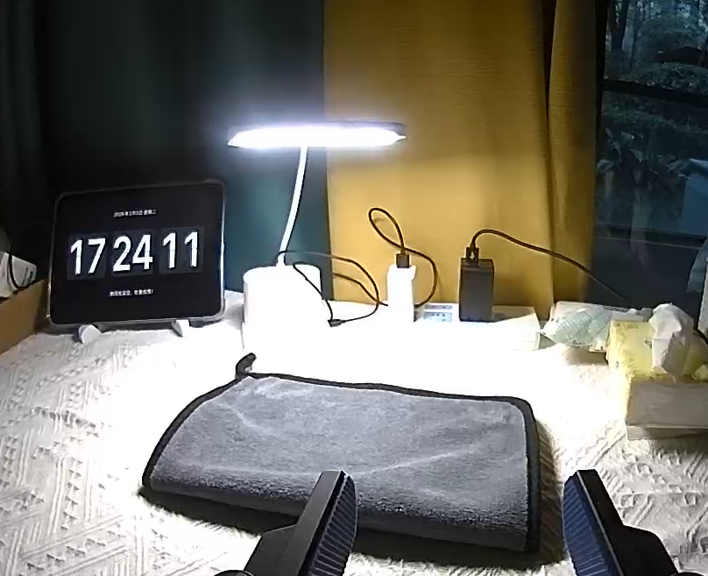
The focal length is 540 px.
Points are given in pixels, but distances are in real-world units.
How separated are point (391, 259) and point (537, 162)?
0.221 m

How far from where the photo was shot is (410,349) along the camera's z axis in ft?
2.002

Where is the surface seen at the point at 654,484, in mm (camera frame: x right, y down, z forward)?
(238, 157, 362)

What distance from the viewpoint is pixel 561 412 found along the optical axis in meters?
0.475

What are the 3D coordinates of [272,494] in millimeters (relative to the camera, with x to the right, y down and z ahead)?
(-62, 143, 360)

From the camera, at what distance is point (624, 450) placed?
0.409 m

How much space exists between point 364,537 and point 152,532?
0.520ft

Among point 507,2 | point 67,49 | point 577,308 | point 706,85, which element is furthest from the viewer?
point 706,85

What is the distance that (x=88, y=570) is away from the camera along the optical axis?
311 millimetres

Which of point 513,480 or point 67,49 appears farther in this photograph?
point 67,49

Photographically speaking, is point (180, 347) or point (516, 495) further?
point (180, 347)

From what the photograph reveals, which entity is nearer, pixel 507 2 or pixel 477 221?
pixel 507 2

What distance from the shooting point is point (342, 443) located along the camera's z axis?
0.438 meters

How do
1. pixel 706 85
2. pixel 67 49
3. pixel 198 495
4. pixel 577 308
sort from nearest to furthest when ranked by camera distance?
1. pixel 198 495
2. pixel 577 308
3. pixel 67 49
4. pixel 706 85

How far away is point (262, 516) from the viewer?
368 mm

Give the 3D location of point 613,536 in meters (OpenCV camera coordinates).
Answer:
(0.046, 0.045, 0.082)

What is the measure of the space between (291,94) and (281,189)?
0.124 metres

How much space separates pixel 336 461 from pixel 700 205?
8.789ft

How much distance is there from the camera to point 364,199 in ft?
2.185

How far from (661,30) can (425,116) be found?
6.804ft

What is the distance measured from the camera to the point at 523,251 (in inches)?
24.47

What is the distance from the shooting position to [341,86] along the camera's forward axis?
0.619m

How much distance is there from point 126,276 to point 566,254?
1.855 feet
